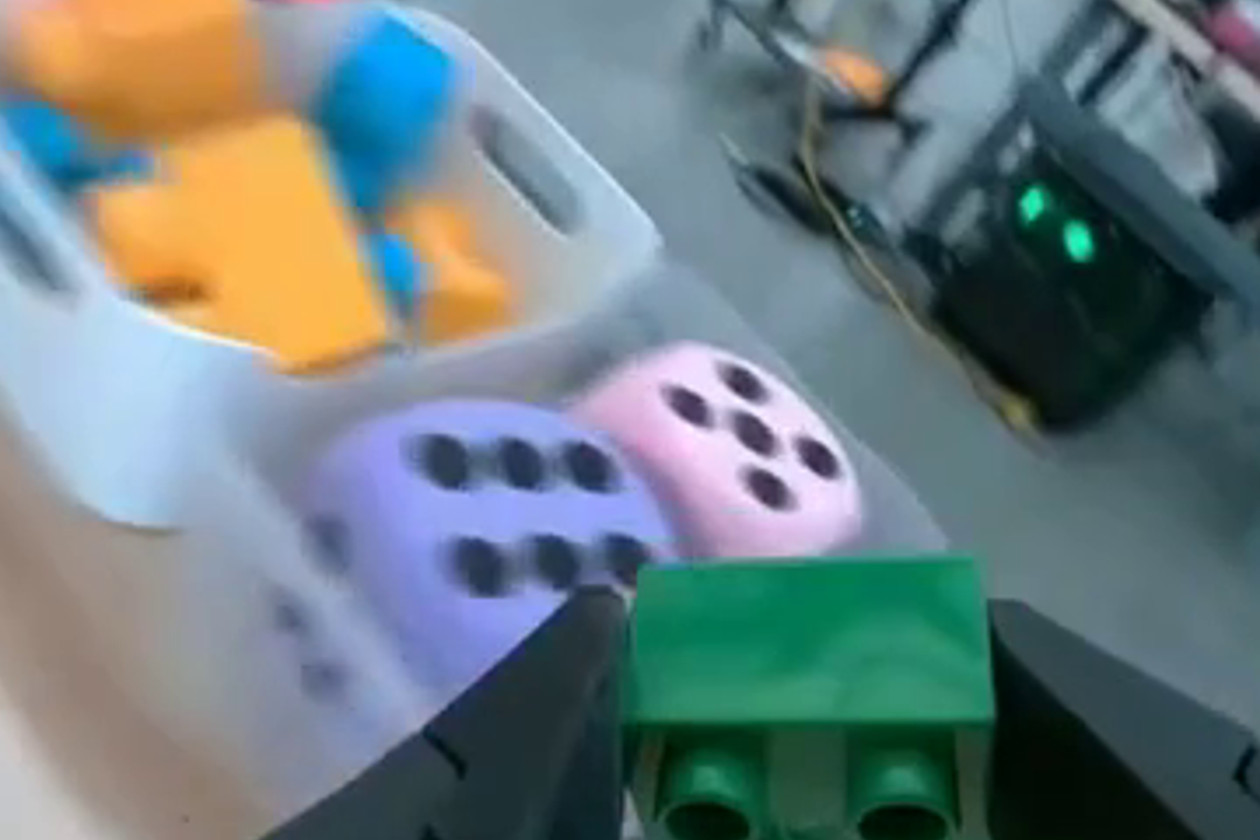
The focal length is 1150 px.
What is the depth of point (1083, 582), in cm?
238.8
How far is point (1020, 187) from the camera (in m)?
2.855
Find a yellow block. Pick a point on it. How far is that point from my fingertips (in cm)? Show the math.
Where the fingertips would meet: pixel (805, 644), depth ≈ 10.9 cm
Yellow block: pixel (229, 232), depth ≈ 28.6 cm
Forward = object depth - fingertip depth = 28.6 - 10.9 = 17.7 cm
Right of the fingertips ≈ -12.7 cm
Down from the fingertips ≈ -7.3 cm
Total distance = √(forward² + right² + down²) = √(17.7² + (-12.7)² + (-7.3)²) = 23.0 cm
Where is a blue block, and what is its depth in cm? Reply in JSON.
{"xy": [386, 92], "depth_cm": 35.7}
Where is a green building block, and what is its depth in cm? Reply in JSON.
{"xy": [806, 670], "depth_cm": 9.9}
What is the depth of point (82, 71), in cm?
30.6
